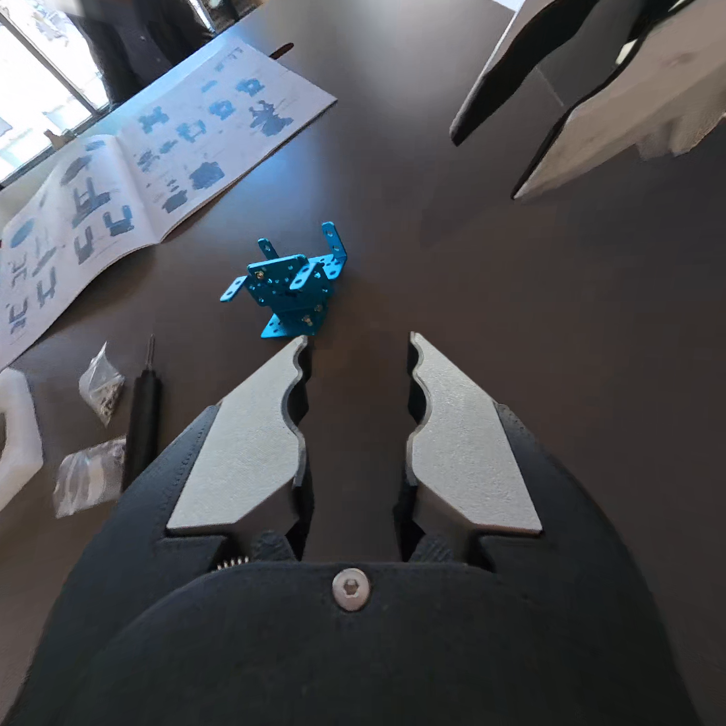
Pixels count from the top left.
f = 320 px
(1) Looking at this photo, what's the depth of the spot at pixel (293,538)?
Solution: 15.4 cm.
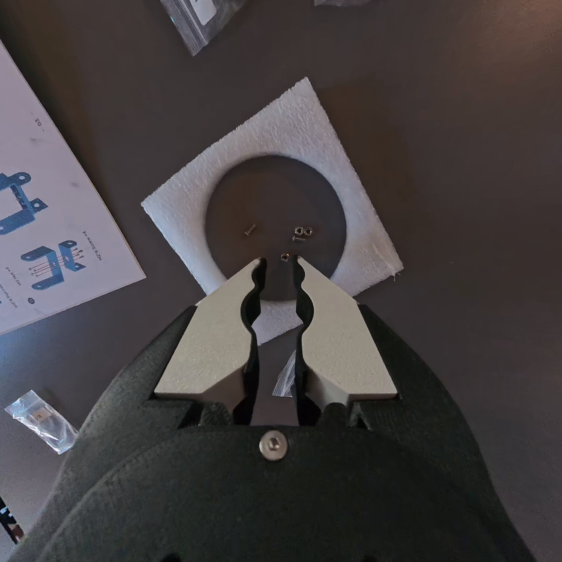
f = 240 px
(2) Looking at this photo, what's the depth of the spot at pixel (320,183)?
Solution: 14.4 cm.
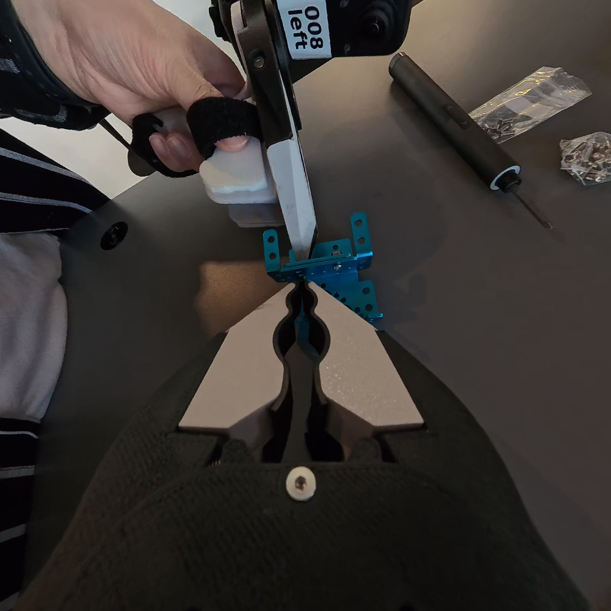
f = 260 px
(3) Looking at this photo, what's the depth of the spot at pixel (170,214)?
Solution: 25.0 cm.
